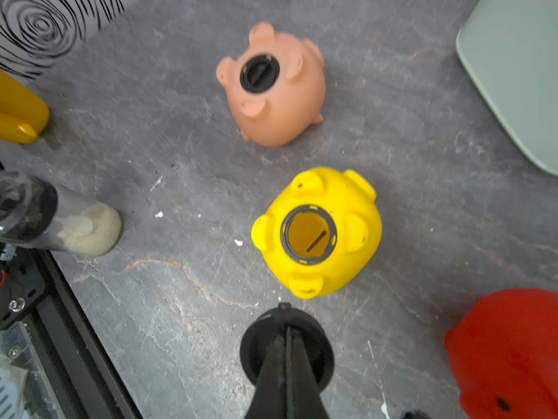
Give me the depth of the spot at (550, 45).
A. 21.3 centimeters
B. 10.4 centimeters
A.
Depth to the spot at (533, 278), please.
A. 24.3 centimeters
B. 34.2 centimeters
A.
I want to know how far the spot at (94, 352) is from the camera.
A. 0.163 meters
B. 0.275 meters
B.
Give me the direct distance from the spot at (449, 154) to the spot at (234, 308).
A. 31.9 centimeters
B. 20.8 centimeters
A.
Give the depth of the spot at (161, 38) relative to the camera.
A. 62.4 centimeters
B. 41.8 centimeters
B.
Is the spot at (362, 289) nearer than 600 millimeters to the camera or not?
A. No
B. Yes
B.
